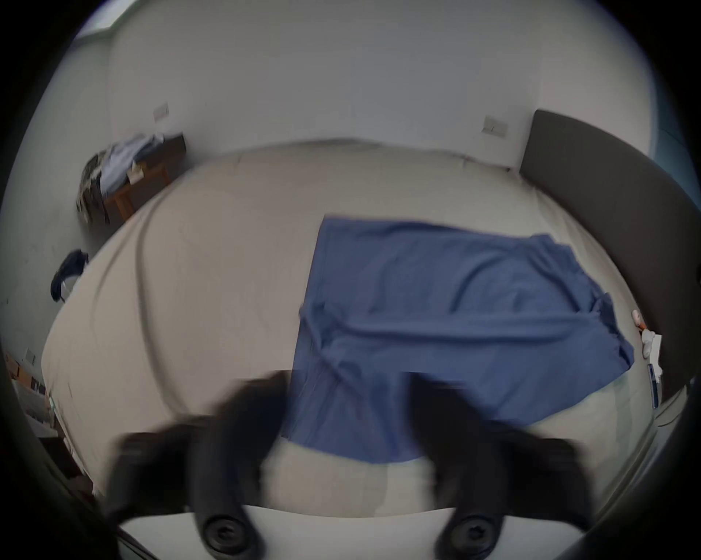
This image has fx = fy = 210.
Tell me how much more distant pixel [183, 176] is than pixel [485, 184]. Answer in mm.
124mm
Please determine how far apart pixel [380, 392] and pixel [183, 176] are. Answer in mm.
1252mm
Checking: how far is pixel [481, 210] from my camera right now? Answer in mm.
461mm
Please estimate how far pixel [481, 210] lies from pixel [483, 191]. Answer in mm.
185mm
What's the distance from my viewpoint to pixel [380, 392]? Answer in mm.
182mm
